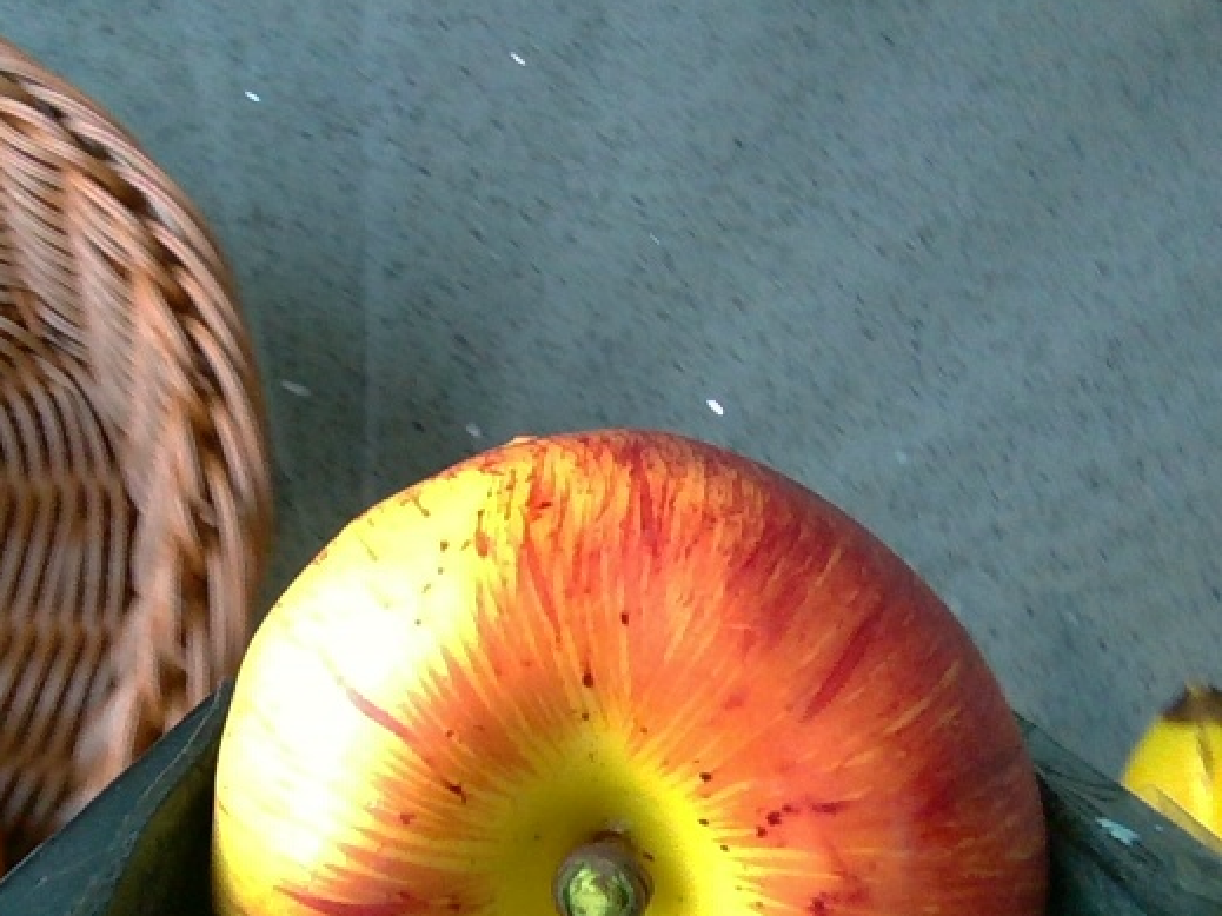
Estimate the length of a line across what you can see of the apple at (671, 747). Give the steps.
Real span ≈ 6.2 cm
Opposite edges: (220, 747), (1023, 747)
Span in pixels = 1023 − 220 = 803 px
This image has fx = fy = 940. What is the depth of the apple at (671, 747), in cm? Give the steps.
Distance from the camera = focal length × real span / span in pixels = 940 × 6.2 / 803 = 7.3 cm
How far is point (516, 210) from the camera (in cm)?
28.0
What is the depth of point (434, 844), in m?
0.07
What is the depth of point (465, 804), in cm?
6.7
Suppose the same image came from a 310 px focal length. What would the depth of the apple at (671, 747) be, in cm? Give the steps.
Distance from the camera = focal length × real span / span in pixels = 310 × 6.2 / 803 = 2.4 cm
